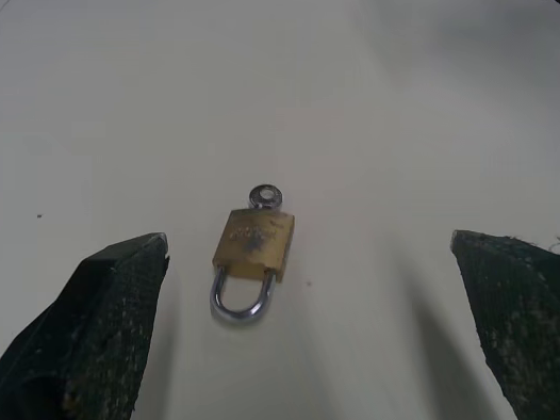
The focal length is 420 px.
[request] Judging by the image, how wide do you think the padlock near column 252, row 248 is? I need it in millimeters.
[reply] 24 millimeters
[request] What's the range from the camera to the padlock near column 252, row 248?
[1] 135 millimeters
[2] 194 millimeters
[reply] [1]
